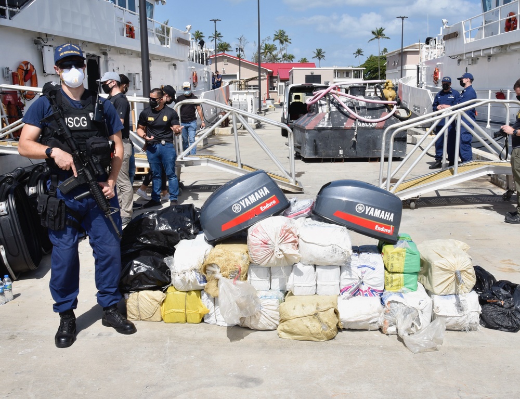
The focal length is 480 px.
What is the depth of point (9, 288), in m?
4.18
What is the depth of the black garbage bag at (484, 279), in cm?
396.7
